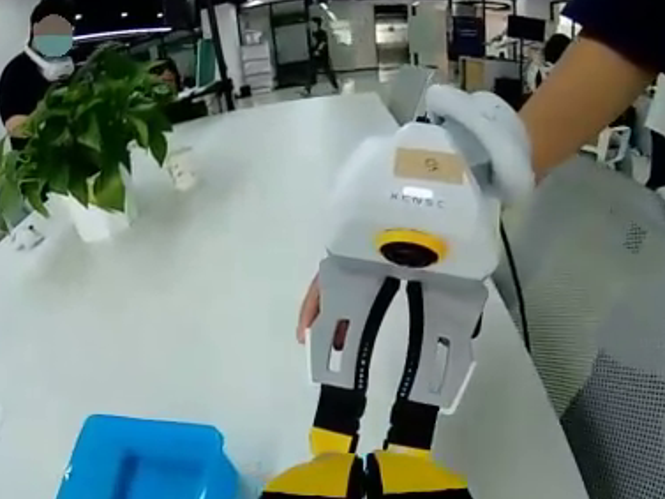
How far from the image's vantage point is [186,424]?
0.694 feet

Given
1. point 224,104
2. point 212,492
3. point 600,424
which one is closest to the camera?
point 212,492

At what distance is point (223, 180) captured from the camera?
76.9cm

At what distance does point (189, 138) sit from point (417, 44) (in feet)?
17.748

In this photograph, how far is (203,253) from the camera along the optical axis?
50.9cm

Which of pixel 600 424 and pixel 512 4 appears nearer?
pixel 600 424

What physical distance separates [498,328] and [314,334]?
217mm

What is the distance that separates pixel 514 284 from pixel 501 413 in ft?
0.534

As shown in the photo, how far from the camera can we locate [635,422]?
191mm

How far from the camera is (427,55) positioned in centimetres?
540.5

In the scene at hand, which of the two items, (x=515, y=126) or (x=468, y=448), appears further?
(x=468, y=448)

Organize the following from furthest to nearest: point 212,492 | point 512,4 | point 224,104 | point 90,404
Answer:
point 512,4 > point 224,104 > point 90,404 > point 212,492

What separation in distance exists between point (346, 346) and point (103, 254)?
0.561 meters

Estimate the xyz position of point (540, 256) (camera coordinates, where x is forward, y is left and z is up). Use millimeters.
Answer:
(338, -211, -3)

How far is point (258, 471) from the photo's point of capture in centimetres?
23.0

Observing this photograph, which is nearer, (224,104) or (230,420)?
(230,420)

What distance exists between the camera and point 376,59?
564.4 cm

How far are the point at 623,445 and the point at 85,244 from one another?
2.755ft

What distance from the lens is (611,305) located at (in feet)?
0.826

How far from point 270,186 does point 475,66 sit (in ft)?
15.954

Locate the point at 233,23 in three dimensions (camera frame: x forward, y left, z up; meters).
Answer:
(5.362, 1.731, 3.868)

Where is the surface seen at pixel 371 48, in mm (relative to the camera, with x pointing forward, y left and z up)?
(5575, -583, 3384)

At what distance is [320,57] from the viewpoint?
5.647 m
